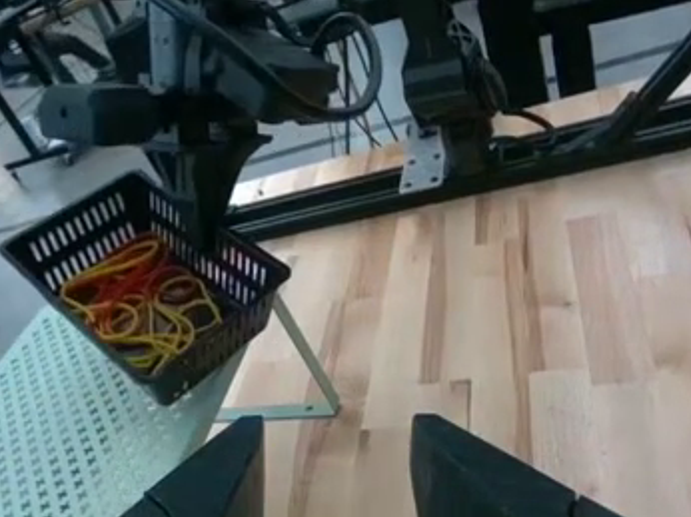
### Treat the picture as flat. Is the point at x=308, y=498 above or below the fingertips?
In the picture, the point at x=308, y=498 is below the fingertips.

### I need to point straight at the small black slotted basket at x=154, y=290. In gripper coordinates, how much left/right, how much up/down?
Aligning the claw with the small black slotted basket at x=154, y=290 in the end effector's frame takes 95mm left and 69mm down.

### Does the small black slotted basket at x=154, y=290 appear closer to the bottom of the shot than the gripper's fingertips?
No.

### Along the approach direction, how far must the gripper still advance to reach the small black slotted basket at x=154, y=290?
Looks like 313mm.

